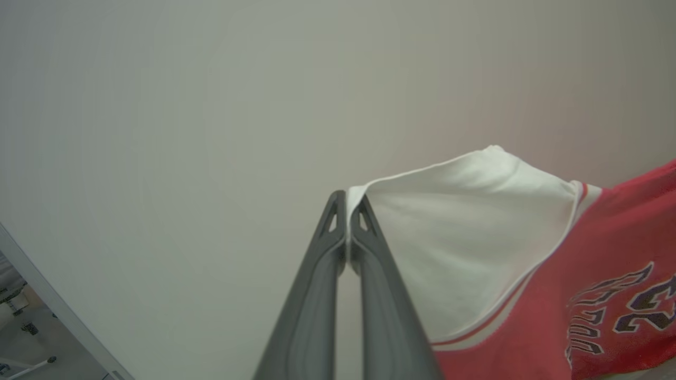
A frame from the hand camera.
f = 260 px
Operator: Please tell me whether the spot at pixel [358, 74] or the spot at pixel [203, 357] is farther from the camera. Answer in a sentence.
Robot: The spot at pixel [203, 357] lies farther out.
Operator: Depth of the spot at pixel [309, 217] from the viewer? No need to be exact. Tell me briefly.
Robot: Approximately 12 inches.
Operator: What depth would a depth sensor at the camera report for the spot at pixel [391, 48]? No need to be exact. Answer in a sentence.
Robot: It's roughly 10 inches from the lens.
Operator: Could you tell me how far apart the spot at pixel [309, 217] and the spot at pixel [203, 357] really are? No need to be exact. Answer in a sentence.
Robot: I get 12 inches.
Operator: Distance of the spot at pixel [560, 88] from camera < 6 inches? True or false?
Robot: False
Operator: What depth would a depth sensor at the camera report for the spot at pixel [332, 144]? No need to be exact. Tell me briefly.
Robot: 11 inches, roughly.
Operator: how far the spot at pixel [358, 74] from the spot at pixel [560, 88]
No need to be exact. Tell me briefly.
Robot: About 8 inches.
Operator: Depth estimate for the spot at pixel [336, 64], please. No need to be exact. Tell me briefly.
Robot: Around 11 inches.
